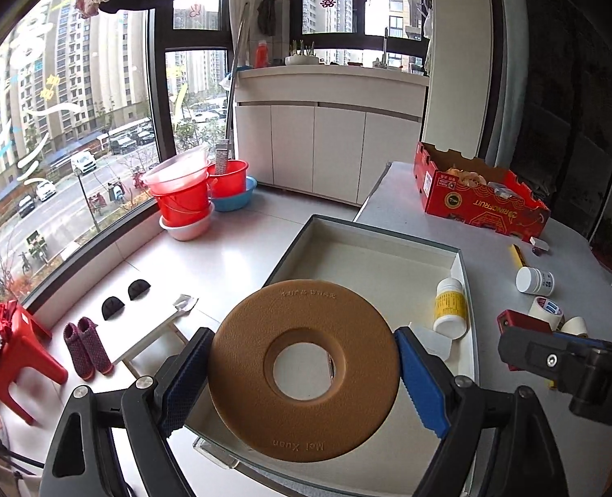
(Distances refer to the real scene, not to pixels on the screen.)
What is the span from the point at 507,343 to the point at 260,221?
4.512 ft

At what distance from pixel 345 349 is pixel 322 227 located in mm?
247

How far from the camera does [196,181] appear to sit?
1114mm

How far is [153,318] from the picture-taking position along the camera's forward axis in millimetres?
622

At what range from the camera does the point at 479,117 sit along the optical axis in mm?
748

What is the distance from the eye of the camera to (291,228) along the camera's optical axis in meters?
1.340

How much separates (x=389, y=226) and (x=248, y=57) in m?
1.597

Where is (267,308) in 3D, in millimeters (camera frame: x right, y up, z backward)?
(-17, -26, -107)

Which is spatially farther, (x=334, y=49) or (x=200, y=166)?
(x=334, y=49)

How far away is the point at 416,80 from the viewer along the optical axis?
87.0 centimetres

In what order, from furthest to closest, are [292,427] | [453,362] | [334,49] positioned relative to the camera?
[334,49], [453,362], [292,427]

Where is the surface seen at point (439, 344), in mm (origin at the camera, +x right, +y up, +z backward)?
(126, -88, -198)

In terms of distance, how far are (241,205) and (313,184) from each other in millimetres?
462

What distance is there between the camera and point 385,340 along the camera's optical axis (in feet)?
0.319

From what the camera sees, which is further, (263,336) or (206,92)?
(206,92)

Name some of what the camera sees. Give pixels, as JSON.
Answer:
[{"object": "brown ring", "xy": [269, 397]}]

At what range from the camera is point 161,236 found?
4.204 feet

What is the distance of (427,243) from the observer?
0.965 feet
